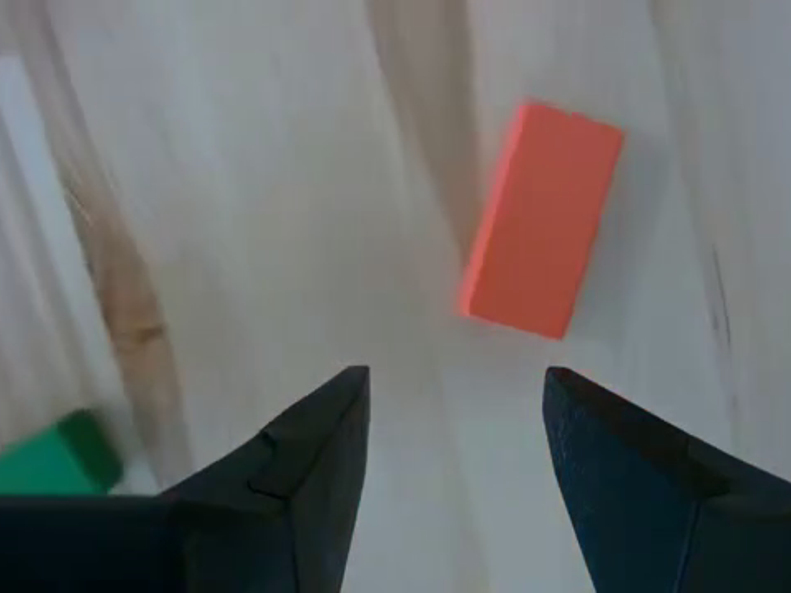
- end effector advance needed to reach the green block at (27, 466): 18 mm
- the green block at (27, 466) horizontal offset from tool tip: Left 112 mm
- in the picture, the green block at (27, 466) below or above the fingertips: Below
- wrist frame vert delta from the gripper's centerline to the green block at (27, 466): Down 32 mm
